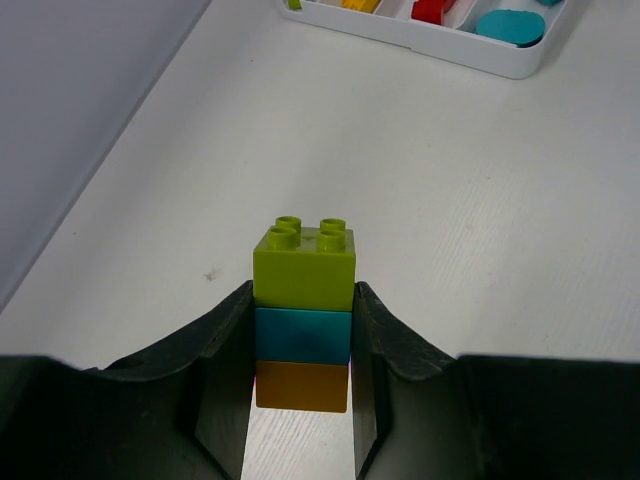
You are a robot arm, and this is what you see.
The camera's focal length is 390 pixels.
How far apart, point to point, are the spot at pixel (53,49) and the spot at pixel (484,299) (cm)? Approx. 56.0 cm
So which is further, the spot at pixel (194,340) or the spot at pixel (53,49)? The spot at pixel (53,49)
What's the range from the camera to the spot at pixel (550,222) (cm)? Approx. 34.3 cm
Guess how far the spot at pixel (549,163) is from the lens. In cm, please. Approx. 36.0 cm
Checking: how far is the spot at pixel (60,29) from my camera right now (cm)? Approx. 46.4 cm
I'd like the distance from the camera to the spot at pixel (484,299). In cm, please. Approx. 34.1 cm
